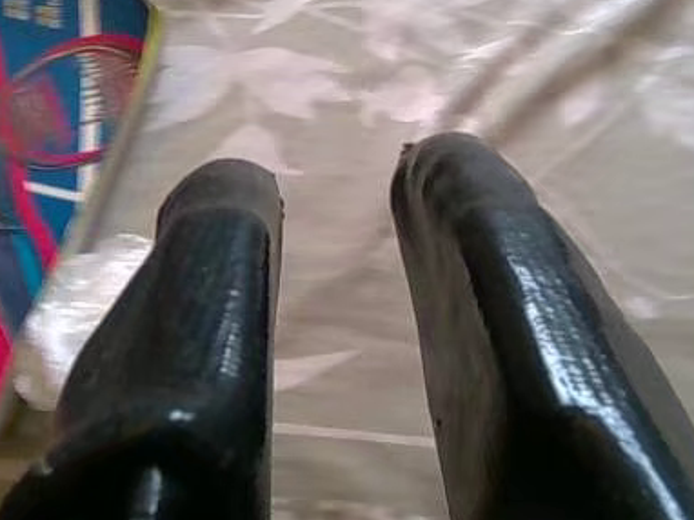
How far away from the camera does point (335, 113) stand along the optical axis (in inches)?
10.72

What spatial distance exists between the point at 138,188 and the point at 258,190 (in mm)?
166

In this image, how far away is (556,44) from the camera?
30.3cm

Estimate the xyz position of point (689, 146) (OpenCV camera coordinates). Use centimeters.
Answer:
(13.9, -4.6, 29.7)

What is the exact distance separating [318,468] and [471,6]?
0.646 feet

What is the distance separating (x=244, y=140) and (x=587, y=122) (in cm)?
13.8

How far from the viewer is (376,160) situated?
0.879 feet

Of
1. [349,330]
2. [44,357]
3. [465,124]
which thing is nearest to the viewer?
[44,357]

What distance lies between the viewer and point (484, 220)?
0.072 metres

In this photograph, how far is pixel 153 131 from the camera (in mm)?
252

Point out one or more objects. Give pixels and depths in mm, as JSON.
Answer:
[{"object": "scrap", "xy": [80, 311], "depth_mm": 214}]

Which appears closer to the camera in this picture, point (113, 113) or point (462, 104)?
point (113, 113)

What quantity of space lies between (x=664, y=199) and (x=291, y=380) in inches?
6.41

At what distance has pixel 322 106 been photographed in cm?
27.3

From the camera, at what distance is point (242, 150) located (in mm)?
259

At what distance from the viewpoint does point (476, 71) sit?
292mm

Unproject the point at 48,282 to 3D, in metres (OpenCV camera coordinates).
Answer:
(-0.089, 0.007, 0.214)

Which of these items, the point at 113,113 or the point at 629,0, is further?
the point at 629,0
